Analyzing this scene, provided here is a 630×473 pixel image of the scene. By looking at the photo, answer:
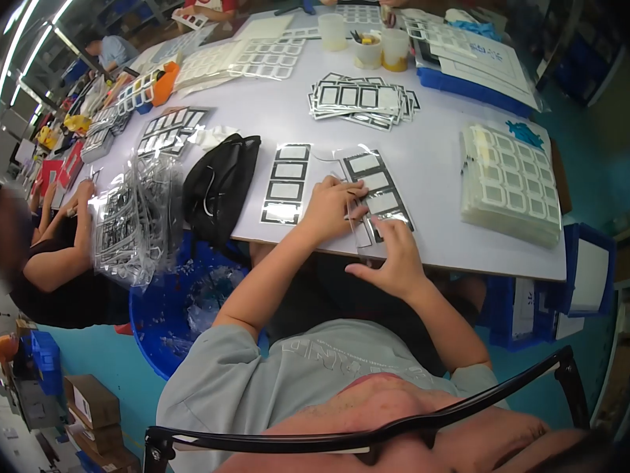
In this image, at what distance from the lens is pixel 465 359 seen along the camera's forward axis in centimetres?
36.5

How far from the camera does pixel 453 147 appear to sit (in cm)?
51.3

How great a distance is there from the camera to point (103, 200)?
525 millimetres

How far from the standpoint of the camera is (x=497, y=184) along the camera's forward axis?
0.410 meters

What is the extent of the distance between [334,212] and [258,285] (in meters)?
0.191

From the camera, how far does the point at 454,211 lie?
18.18 inches

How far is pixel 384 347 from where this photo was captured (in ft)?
1.296

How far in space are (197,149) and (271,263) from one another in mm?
429

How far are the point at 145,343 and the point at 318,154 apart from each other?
893 millimetres

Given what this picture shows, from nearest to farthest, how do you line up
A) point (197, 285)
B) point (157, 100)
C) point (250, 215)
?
point (250, 215) → point (157, 100) → point (197, 285)

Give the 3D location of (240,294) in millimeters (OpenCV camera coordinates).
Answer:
(-140, 109, 432)

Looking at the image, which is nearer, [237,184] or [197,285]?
[237,184]

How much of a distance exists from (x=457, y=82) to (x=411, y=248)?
0.554 meters

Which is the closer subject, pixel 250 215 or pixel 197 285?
pixel 250 215

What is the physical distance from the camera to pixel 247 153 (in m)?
0.534

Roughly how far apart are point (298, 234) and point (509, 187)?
0.482 m

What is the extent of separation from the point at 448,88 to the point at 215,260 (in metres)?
1.211

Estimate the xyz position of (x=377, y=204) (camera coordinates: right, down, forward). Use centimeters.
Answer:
(13.2, -6.7, 49.4)

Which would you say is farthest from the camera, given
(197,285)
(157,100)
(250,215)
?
(197,285)

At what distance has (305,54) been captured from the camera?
69.4cm

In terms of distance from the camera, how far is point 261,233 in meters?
0.509

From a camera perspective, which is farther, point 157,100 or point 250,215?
point 157,100

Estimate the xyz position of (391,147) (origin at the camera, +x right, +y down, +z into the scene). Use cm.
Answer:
(18.3, -21.3, 53.0)
